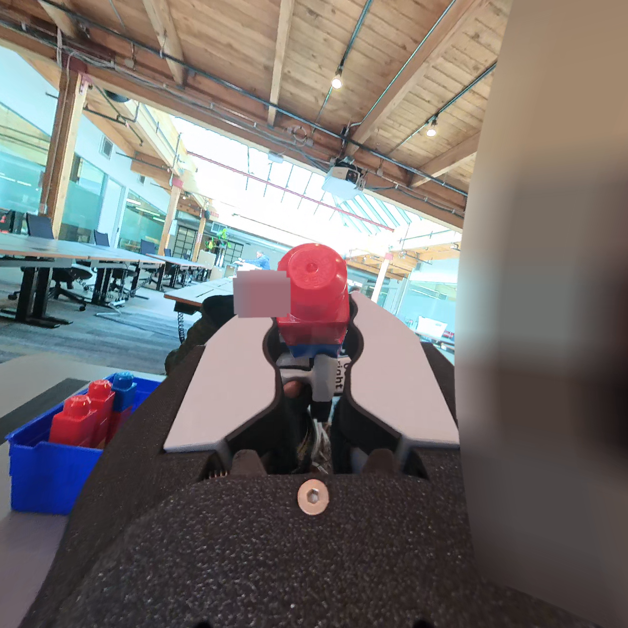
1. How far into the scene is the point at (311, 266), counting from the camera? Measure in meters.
It's 0.103 meters away.
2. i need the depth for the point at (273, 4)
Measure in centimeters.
It's roughly 241.0 centimeters from the lens.
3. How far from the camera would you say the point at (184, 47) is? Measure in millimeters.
Estimated at 3201 millimeters.
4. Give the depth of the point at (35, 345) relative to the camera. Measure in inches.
It's roughly 84.3 inches from the lens.
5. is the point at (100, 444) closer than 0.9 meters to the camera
Yes
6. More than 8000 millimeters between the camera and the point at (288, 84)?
No
